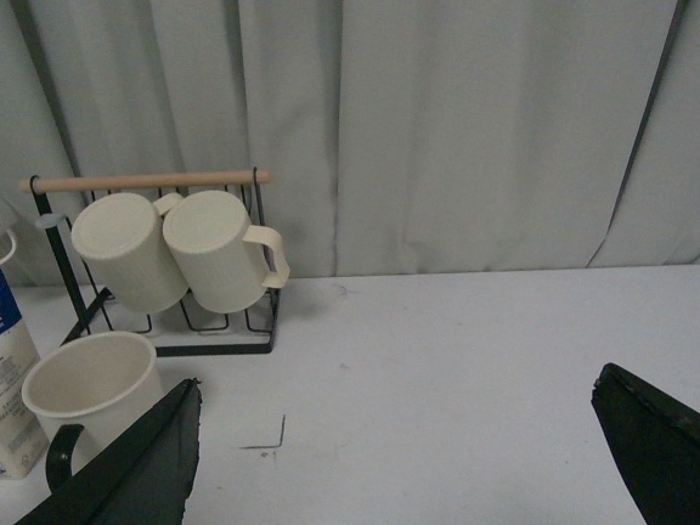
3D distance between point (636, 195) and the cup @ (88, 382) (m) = 0.604
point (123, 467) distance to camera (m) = 0.071
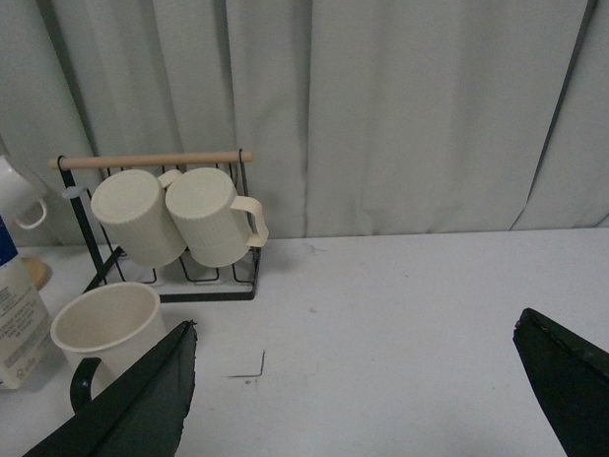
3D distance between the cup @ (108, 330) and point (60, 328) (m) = 0.059
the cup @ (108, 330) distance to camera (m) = 0.403
